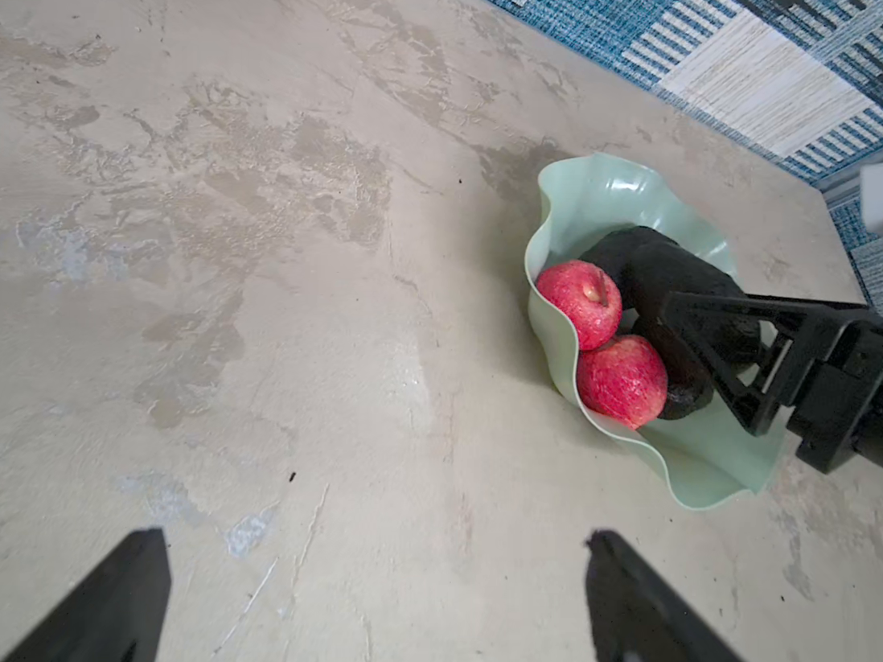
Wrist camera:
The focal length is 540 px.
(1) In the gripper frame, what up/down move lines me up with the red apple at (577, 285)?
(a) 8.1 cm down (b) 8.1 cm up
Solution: (a)
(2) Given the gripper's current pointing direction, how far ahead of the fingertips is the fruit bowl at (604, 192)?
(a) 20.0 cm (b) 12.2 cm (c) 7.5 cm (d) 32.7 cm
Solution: (d)
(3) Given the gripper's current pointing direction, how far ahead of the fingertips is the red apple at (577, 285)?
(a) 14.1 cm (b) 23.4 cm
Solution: (b)
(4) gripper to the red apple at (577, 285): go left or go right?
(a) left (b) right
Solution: (b)
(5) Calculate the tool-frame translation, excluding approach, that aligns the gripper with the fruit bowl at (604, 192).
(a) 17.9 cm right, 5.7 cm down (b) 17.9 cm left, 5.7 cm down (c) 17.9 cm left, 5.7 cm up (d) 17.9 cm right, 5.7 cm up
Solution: (a)
